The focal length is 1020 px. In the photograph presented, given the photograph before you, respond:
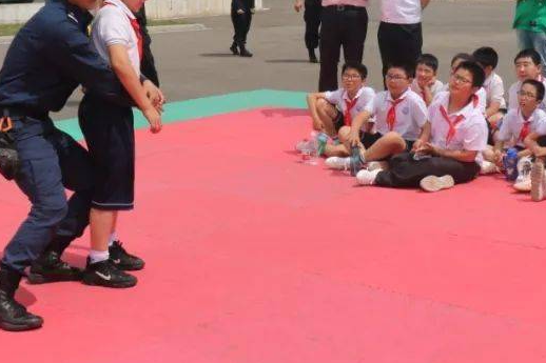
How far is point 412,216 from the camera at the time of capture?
7122mm

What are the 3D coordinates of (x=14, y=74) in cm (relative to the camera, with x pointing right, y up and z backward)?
(-132, 55, -535)

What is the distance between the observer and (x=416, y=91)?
29.5 ft

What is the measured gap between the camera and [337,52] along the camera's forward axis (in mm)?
10046

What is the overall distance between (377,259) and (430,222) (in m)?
0.91

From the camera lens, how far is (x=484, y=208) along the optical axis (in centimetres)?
725

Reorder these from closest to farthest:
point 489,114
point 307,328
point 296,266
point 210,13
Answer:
point 307,328 → point 296,266 → point 489,114 → point 210,13

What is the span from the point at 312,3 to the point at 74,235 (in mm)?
10415

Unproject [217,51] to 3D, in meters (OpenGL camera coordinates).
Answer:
(-1.00, 2.36, -18.48)

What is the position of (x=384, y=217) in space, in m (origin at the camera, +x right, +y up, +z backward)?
(0.78, -0.25, -7.12)

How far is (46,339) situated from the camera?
201 inches

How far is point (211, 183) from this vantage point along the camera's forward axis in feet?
26.9

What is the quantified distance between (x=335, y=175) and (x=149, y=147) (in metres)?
2.08

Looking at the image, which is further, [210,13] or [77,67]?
[210,13]

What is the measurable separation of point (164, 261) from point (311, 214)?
1.36 m

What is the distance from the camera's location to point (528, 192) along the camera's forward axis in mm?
7607

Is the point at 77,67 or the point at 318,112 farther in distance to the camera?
the point at 318,112

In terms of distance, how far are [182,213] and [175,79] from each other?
25.1ft

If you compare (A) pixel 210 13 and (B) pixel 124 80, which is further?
(A) pixel 210 13

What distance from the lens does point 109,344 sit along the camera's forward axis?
4998 mm

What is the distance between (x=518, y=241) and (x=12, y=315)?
122 inches

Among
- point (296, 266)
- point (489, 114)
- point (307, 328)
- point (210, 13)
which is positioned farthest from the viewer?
point (210, 13)

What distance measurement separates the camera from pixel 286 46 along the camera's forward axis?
19.1 metres
